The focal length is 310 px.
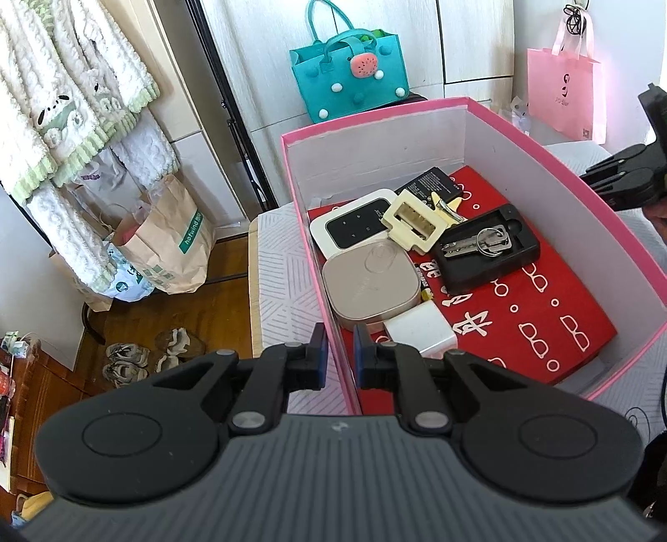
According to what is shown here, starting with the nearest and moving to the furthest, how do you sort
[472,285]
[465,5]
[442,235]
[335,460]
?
[335,460] → [472,285] → [442,235] → [465,5]

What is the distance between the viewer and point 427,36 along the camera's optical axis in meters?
0.817

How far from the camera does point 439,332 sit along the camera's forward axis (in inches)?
7.99

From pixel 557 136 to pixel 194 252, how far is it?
135.0 centimetres

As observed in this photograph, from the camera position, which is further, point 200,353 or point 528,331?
point 200,353

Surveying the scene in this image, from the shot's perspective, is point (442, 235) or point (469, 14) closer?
point (442, 235)

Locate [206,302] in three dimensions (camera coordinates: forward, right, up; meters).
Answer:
(1.185, -0.532, -0.180)

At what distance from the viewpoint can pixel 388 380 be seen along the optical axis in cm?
9.5

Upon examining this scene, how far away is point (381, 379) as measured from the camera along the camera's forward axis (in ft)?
0.315

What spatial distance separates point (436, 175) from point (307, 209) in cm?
14.9

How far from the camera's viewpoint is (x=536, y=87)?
0.780 metres

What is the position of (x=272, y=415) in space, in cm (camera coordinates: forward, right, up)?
(6.0, -1.4, -3.4)

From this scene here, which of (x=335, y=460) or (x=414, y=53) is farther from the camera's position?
(x=414, y=53)

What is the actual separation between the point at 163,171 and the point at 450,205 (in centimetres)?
103.5

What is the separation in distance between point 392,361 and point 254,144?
1.029m

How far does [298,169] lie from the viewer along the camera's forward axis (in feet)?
1.012

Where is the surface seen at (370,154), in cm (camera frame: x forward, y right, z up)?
(31.2, 3.5, 10.9)

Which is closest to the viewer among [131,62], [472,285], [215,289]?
[472,285]

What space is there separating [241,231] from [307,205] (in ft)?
3.575

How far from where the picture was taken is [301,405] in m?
0.206

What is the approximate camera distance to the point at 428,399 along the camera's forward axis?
0.218ft

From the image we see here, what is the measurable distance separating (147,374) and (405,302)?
116.9 cm

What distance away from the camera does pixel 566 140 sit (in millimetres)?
784
